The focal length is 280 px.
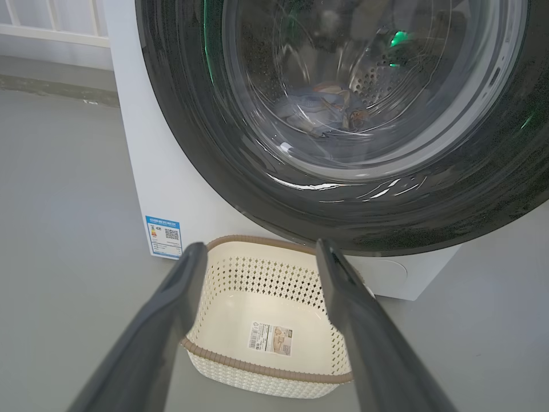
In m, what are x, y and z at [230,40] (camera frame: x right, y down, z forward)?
(-0.053, -0.199, 0.325)

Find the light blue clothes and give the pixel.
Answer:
(327, 109)

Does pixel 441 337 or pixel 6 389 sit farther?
pixel 441 337

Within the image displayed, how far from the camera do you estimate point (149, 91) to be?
363mm

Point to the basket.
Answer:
(259, 366)

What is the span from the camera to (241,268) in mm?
539

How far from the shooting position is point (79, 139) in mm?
838

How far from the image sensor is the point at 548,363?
0.534 m

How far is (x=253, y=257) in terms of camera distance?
525 mm

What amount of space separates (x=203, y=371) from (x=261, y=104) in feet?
1.297

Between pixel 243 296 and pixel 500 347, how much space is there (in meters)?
0.525

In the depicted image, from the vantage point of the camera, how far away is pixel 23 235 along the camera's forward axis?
1.880 ft

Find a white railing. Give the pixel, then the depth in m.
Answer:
(7, 28), 0.984 m

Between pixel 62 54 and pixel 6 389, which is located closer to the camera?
pixel 6 389

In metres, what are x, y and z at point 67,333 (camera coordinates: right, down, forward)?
(-0.349, 0.216, 0.452)

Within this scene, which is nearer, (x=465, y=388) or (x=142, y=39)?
(x=142, y=39)

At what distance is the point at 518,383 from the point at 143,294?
28.14 inches

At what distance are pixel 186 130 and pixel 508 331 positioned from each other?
74.6 centimetres

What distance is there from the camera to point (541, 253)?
2.596 feet

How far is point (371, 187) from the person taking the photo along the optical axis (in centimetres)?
38.0
